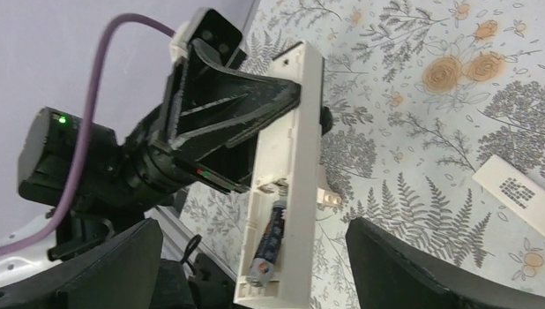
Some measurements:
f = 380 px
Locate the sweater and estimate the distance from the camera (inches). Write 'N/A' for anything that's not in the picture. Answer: N/A
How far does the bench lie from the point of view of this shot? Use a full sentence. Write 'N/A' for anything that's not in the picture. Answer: N/A
